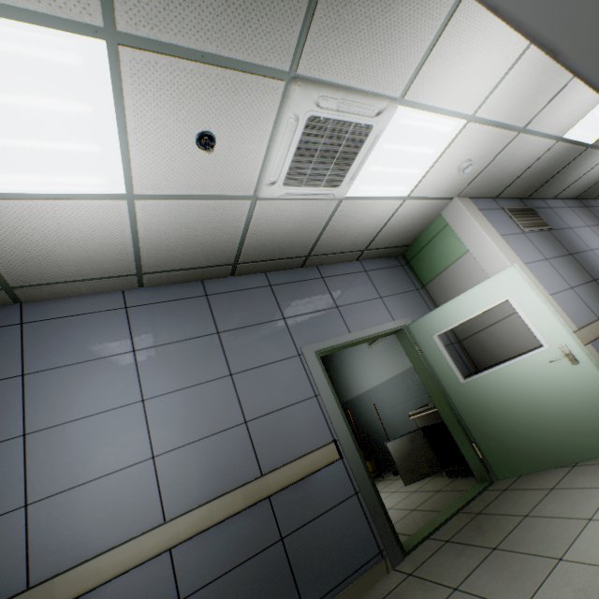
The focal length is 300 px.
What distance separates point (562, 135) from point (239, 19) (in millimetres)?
4345

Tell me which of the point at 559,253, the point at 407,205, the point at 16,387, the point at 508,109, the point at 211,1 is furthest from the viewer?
the point at 559,253

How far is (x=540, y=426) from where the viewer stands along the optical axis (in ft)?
10.6

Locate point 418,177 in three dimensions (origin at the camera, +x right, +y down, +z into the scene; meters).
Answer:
(1.36, -1.40, 3.42)

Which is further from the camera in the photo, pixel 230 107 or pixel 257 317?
pixel 257 317

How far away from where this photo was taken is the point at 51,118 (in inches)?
64.7

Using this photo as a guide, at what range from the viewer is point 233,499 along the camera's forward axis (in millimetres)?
2490

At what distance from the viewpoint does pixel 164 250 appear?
2.86 m

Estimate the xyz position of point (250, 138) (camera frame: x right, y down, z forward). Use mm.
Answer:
(-362, -1183, 2207)

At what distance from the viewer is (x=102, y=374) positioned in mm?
2678

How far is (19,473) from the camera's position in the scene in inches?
85.5

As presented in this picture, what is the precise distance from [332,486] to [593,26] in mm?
3285

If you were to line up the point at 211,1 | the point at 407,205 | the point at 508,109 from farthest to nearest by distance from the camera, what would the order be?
the point at 407,205
the point at 508,109
the point at 211,1

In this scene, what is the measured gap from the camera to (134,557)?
6.93ft

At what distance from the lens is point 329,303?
4043mm

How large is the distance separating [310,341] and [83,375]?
2.26 metres

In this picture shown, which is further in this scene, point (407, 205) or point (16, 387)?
point (407, 205)

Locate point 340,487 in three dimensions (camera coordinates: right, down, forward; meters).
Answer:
(0.39, 1.81, 2.89)

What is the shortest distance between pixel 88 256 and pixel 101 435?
4.92 feet

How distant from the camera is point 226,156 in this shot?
2.26m

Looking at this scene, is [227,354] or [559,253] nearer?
[227,354]

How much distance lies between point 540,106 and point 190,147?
11.9ft

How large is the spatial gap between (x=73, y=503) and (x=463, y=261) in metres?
4.90
